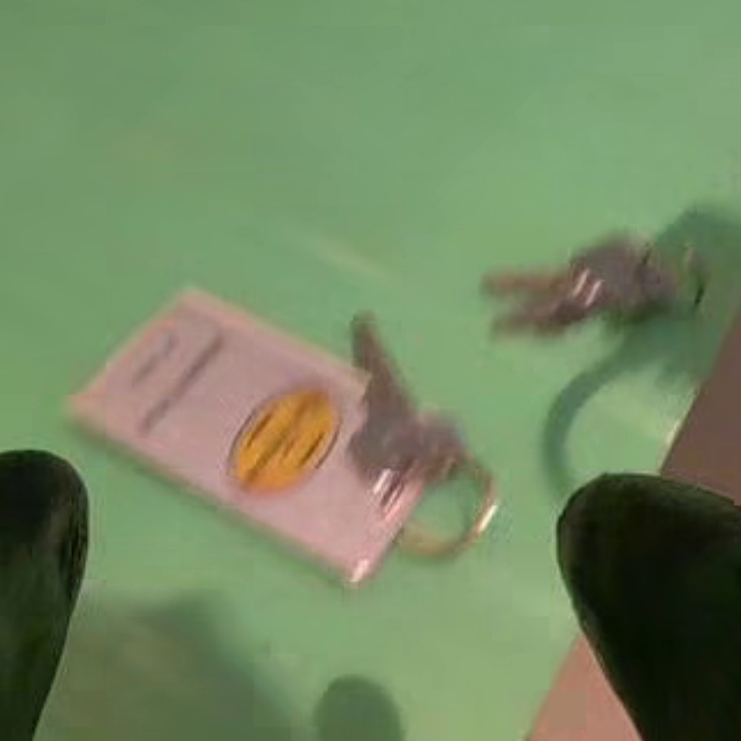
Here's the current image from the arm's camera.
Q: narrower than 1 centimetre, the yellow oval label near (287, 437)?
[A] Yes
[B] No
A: [B]
